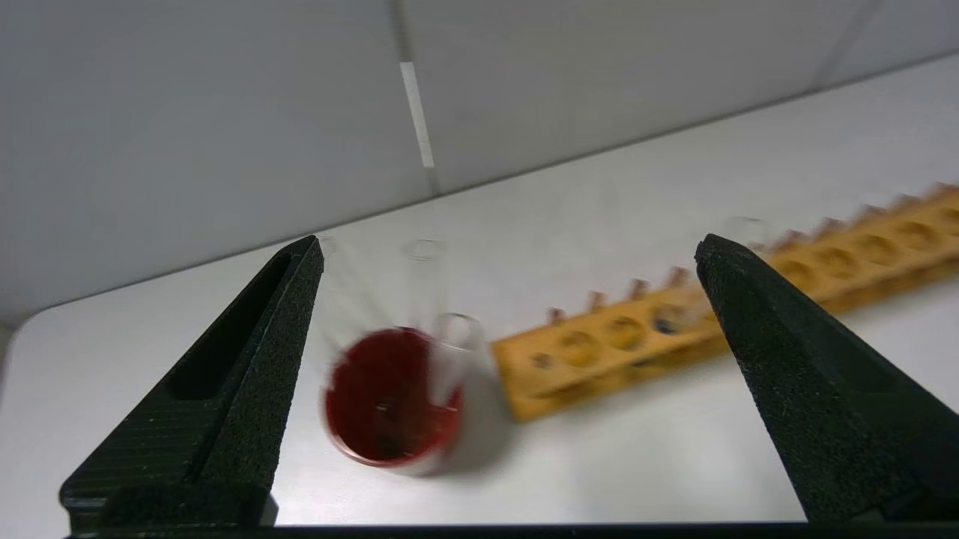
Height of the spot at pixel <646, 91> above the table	6.4 centimeters
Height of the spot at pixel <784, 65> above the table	5.0 centimeters
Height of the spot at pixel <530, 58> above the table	12.9 centimeters
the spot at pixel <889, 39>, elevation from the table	4.6 centimeters
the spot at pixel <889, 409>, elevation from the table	29.6 centimeters
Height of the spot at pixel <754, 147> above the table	0.0 centimeters
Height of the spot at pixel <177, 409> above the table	30.2 centimeters
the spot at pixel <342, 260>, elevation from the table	0.0 centimeters
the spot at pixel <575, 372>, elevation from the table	8.9 centimeters
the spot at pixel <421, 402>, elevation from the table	2.7 centimeters
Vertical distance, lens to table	37.1 centimeters
